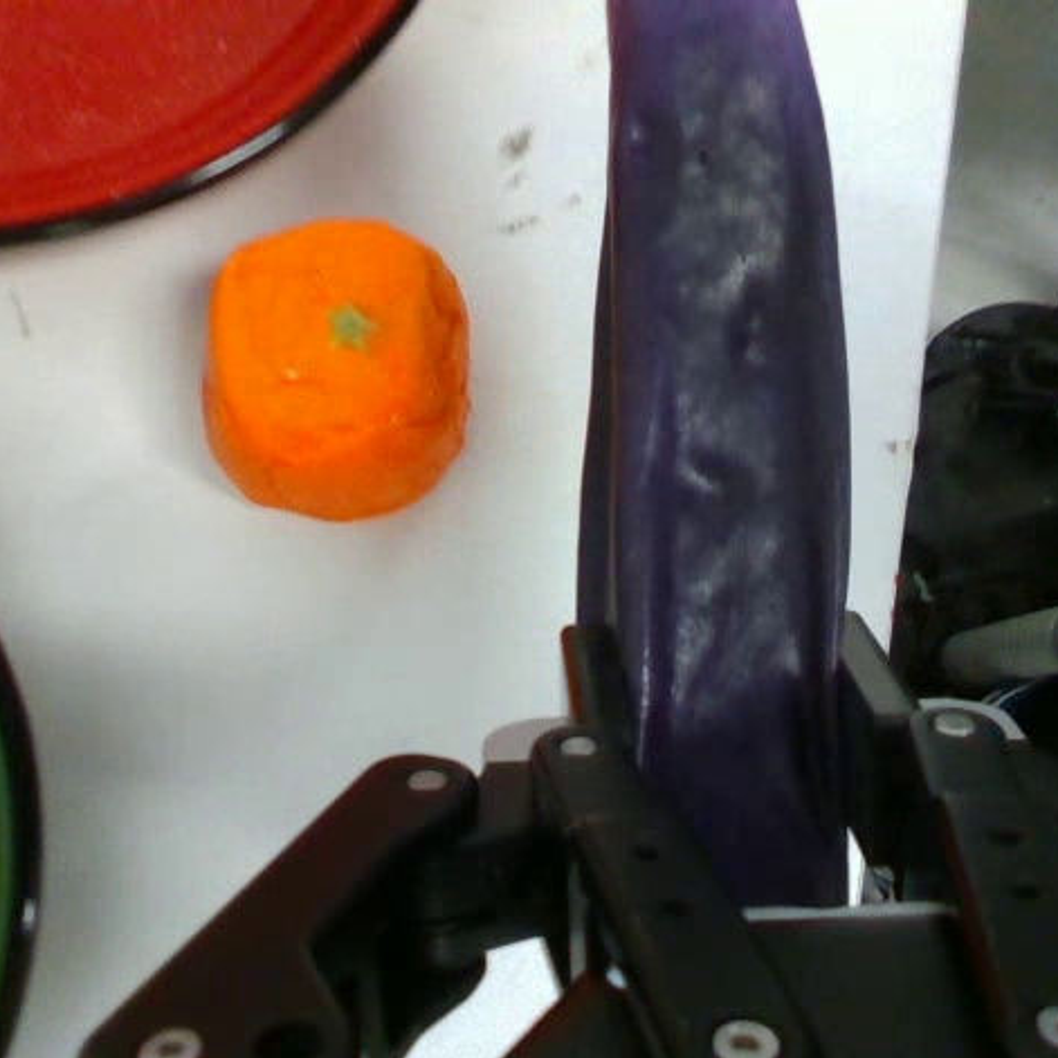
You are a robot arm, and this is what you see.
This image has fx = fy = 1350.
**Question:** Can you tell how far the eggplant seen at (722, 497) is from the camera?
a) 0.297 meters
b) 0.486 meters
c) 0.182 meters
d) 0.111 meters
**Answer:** c

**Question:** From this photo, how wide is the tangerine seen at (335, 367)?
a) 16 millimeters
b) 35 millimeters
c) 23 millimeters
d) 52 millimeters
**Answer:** d

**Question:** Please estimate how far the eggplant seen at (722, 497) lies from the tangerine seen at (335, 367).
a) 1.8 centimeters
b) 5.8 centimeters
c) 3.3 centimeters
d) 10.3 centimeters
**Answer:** d

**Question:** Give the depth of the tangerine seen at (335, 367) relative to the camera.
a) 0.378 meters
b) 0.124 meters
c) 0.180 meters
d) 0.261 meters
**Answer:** d

